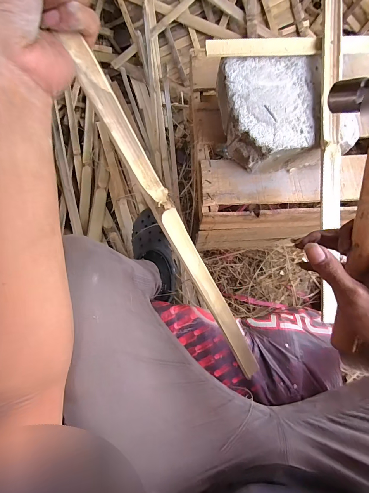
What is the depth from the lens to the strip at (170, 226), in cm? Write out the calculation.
Edges: (67, 35), (250, 375)
Actual size across the line of sight ≈ 37.5 cm
Size in the image = √((250 − 67)² + (375 − 35)²) = 386 px
Focal length ≈ 260 px
Distance = focal length × actual size / size in the image = 260 × 37.5 / 386 = 25.3 cm
